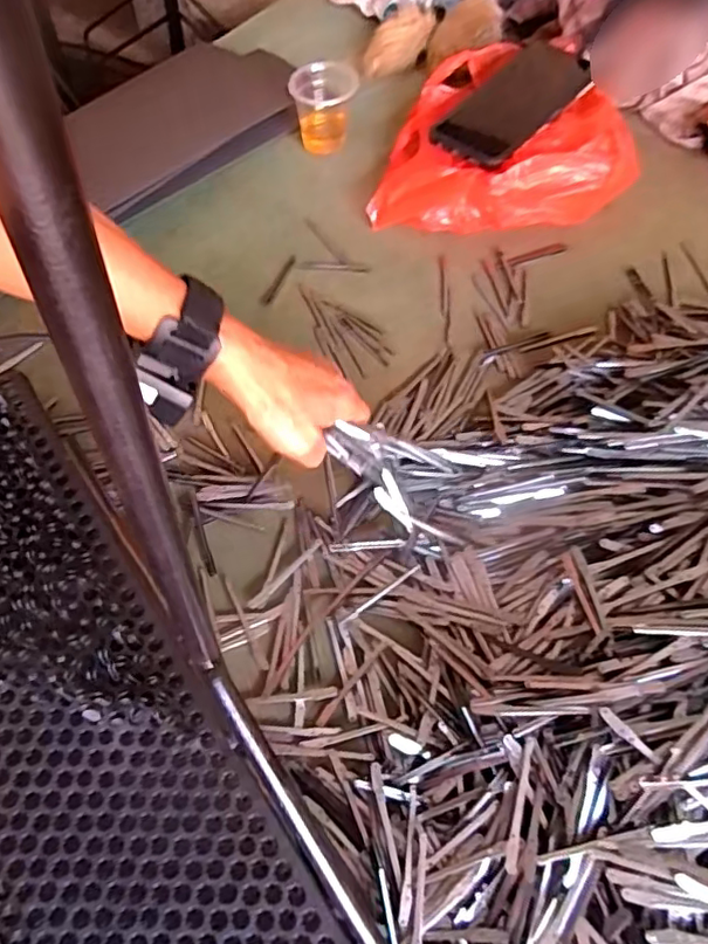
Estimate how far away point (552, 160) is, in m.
0.594
